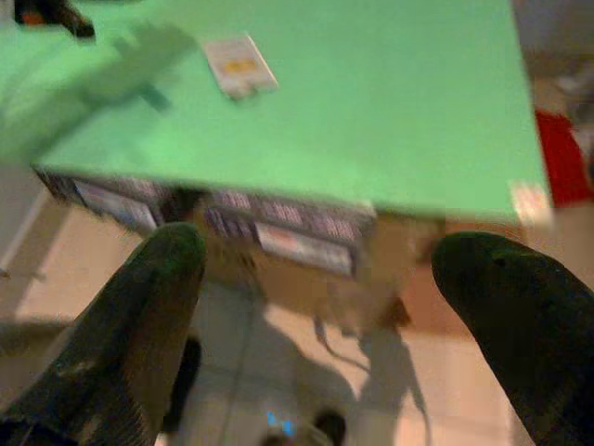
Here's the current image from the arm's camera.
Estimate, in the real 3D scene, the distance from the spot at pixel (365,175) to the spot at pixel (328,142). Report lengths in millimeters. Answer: 43
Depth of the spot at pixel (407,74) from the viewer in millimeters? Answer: 337
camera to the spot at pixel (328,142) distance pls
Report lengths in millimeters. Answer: 305
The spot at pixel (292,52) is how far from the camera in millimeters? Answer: 362
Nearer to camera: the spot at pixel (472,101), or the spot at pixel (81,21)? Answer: spot at pixel (81,21)
